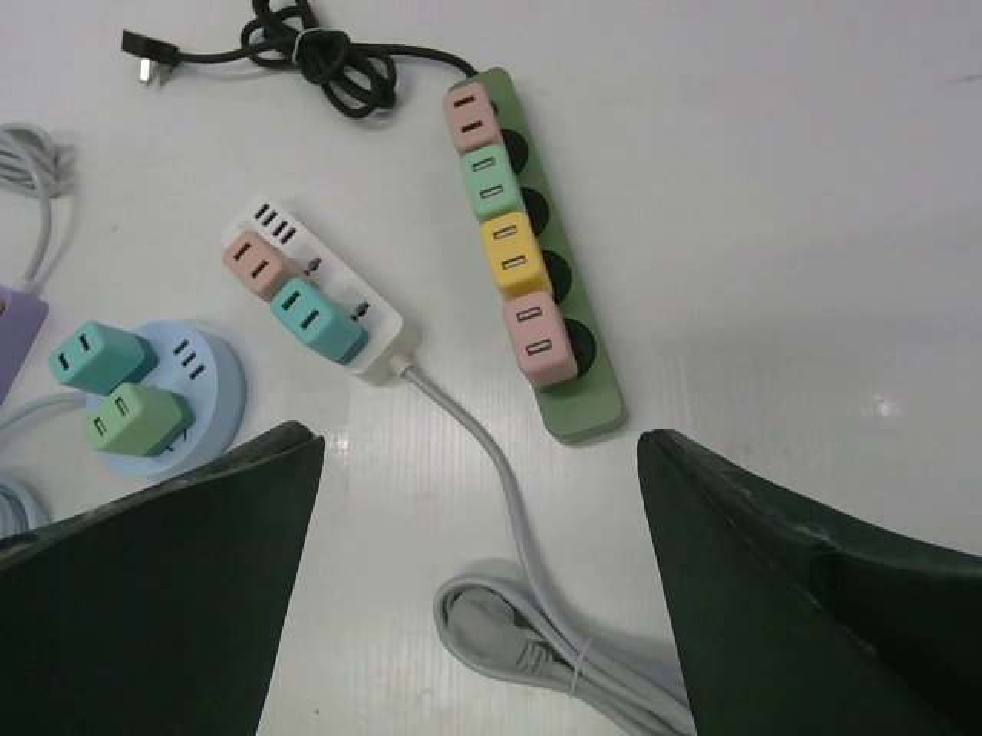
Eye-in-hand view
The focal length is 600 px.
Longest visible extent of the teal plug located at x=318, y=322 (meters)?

Approx. 0.057 metres.

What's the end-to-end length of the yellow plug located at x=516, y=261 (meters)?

Approx. 0.043 metres.

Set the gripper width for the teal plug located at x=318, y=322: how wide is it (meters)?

Approx. 0.027 metres.

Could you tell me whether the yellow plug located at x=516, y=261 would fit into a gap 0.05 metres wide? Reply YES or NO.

YES.

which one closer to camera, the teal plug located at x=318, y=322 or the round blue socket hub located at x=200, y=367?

The teal plug.

